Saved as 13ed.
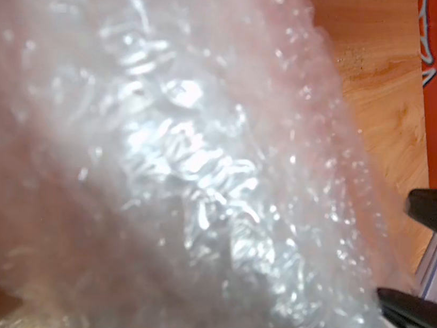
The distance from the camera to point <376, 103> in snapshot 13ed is 36.5 centimetres.
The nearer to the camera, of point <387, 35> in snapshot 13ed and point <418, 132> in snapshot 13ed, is point <387, 35> in snapshot 13ed.
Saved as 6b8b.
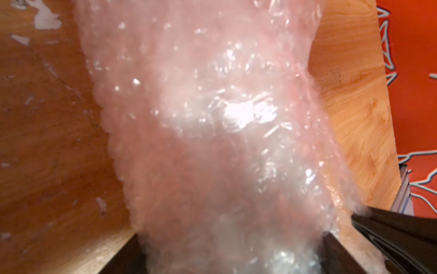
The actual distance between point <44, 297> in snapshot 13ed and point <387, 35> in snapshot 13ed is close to 40.6 centimetres.
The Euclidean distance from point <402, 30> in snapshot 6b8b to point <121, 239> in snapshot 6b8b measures 63.2 centimetres.
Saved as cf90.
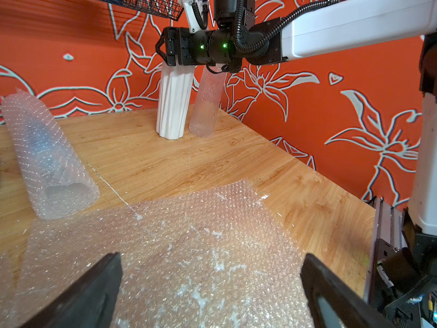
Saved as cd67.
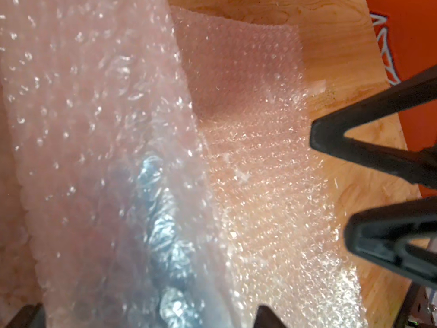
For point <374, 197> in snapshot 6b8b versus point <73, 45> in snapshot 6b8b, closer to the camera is point <73, 45> in snapshot 6b8b.
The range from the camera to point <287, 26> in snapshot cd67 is 33.7 centimetres.
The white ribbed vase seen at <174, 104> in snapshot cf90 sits 47.3 centimetres from the camera.
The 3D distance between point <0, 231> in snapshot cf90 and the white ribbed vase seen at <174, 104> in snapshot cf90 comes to 37.6 centimetres.
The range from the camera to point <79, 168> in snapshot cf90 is 29.5 centimetres.
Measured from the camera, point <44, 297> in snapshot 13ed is 11.2 centimetres away.
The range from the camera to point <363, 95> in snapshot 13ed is 33.9 centimetres.
